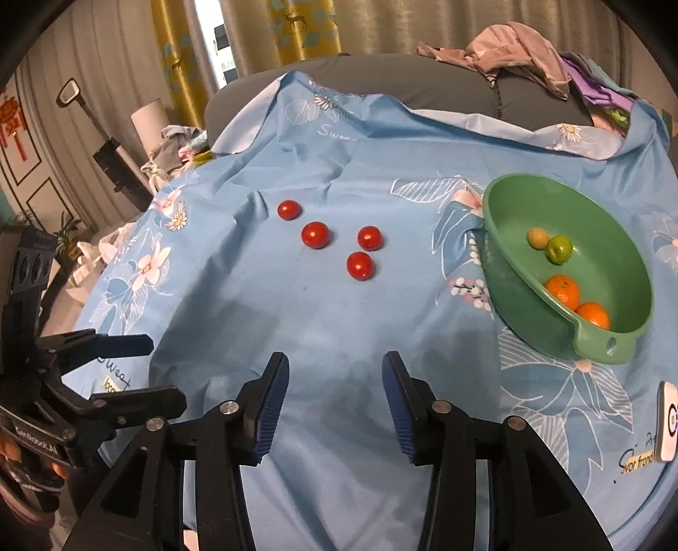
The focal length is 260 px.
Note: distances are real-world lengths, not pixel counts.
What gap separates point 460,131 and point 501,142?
0.095 meters

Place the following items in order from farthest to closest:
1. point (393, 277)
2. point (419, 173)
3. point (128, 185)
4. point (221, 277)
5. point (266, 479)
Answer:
point (128, 185) → point (419, 173) → point (221, 277) → point (393, 277) → point (266, 479)

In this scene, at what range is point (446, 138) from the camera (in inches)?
18.24

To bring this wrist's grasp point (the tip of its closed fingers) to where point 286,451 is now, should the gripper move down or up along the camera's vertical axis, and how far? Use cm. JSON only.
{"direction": "down", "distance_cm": 7.4}

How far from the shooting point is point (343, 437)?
15.8cm

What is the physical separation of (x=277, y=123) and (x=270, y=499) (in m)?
0.638

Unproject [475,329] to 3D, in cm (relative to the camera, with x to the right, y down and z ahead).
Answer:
(10.0, 2.8, 17.0)

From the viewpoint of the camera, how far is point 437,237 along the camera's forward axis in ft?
0.870

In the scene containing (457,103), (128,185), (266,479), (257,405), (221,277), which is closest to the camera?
(257,405)

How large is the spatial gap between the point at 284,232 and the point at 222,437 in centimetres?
28.9

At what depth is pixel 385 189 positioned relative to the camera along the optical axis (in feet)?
1.012

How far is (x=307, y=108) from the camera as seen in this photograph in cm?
48.8

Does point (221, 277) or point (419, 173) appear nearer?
point (221, 277)

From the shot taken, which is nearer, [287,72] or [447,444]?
[447,444]

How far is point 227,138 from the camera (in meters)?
0.554

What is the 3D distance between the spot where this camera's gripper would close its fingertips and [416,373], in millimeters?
81

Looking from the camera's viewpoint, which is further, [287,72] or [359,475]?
[287,72]

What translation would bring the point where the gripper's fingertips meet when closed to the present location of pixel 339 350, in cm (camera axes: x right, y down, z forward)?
(0.0, 1.3, 8.1)

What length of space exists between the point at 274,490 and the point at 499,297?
8.58 inches

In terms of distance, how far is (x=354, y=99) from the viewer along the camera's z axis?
0.433 meters

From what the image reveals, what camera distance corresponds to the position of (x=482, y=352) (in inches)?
6.20

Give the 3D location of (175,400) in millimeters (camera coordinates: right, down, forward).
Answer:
(-84, 57, 107)

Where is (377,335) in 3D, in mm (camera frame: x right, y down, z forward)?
(33, 37, 213)

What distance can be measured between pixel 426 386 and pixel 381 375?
104mm

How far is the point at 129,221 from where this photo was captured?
138.8 centimetres

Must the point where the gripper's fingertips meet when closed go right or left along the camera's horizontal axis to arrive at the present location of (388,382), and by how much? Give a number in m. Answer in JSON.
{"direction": "right", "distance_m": 0.020}

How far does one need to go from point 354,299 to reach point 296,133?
17.52 inches
